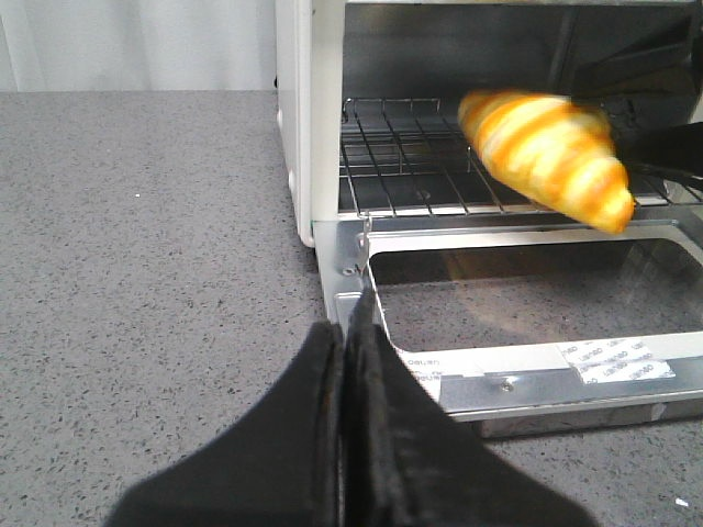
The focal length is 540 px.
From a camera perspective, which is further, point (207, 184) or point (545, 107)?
point (207, 184)

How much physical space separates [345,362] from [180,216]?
1.196 ft

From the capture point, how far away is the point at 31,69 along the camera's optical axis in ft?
2.139

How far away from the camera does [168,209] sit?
0.457 meters

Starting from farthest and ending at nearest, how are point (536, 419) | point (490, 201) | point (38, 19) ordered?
point (38, 19) > point (490, 201) > point (536, 419)

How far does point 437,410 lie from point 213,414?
0.232 meters

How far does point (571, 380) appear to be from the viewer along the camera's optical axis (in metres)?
0.269

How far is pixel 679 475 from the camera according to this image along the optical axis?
0.266 metres

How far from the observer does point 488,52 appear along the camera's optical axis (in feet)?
1.814

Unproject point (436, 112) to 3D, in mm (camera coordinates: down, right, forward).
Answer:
(-129, 86, 550)

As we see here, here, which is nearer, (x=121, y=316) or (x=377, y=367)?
(x=377, y=367)

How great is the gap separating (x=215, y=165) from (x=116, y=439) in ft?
1.019

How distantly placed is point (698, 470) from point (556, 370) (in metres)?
0.085

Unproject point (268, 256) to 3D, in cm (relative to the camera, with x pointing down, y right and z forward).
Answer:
(1.3, -6.3, 40.7)

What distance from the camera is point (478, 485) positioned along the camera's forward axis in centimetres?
6.1

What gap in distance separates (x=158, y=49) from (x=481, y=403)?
1.957 ft

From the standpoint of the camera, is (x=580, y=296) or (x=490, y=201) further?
(x=490, y=201)

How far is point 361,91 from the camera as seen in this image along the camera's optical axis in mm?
553

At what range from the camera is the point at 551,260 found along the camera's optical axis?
1.363ft

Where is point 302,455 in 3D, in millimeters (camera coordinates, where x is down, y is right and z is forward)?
(26, -6, 65)

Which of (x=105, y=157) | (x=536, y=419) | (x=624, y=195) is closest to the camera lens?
(x=536, y=419)

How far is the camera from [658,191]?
0.421 meters

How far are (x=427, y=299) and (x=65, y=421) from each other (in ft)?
0.741
